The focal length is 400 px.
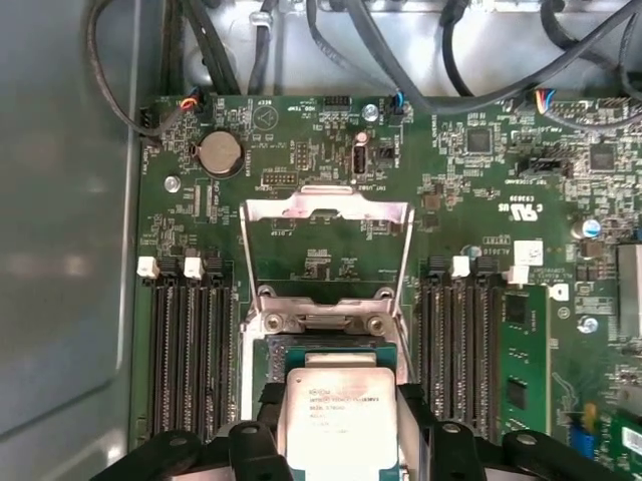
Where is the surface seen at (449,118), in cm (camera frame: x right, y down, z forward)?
(6.3, -6.0, 19.0)

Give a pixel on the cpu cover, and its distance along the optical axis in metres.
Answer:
[331, 207], 0.188 metres

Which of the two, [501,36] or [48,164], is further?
[501,36]

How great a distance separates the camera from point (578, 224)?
18.0 cm

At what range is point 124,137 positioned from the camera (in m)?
0.182

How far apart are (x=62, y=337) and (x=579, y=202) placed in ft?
0.738

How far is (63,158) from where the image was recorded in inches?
5.56

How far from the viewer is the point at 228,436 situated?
10.5 centimetres

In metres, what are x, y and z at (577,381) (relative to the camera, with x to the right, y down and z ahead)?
(0.118, 0.062, 0.180)

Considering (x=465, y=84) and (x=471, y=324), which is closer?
(x=471, y=324)

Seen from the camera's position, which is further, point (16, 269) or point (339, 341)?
point (339, 341)

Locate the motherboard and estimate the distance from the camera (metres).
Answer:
(451, 199), 0.186 metres

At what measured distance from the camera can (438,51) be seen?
0.203 metres

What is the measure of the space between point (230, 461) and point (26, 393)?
0.078 metres

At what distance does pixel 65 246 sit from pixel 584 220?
21.4cm

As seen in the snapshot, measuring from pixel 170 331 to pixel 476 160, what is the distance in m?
0.165

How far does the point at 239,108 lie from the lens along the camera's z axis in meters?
0.193

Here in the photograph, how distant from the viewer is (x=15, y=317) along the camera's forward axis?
4.73 inches

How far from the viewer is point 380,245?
0.186 meters
